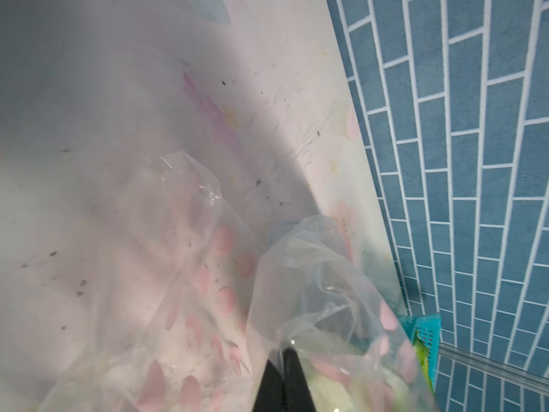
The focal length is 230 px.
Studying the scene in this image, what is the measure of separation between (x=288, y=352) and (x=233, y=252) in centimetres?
14.8

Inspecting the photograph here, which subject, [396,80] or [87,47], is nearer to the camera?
[87,47]

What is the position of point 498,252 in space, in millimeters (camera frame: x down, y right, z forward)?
(87, 443, 433)

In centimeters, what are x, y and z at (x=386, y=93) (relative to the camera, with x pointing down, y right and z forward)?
(-16.6, 17.9, 37.1)

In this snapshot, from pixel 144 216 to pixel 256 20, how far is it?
8.28 inches

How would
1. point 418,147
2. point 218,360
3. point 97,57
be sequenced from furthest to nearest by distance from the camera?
point 418,147, point 218,360, point 97,57

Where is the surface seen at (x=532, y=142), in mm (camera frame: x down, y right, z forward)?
(-78, 342, 298)

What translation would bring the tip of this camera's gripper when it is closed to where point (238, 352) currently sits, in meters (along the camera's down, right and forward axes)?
(0.086, -0.041, 0.140)

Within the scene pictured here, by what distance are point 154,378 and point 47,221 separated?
0.129 metres

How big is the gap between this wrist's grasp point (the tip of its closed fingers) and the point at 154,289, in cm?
12.7

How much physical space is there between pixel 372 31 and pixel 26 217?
412 mm

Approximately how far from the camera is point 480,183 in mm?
366

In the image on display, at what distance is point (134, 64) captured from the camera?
0.548ft

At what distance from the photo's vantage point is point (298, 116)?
29.4 cm

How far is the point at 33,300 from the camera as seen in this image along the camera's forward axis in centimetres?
13.1

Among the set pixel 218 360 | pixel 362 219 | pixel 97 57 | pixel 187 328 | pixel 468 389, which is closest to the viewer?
pixel 97 57

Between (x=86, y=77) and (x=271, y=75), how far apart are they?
16.7cm

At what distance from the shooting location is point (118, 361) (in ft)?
0.522

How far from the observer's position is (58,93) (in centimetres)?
14.1

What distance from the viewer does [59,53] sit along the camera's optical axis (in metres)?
0.141

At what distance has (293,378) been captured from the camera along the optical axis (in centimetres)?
7.1

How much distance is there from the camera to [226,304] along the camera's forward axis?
22.2 centimetres

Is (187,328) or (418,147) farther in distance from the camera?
(418,147)

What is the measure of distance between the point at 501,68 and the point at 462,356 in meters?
0.853

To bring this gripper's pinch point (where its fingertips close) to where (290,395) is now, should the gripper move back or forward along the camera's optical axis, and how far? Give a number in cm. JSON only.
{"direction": "back", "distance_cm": 2.8}

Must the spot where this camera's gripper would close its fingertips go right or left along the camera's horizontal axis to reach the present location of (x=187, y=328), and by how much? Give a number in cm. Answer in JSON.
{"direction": "left", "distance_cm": 7.8}

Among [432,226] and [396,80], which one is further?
[432,226]
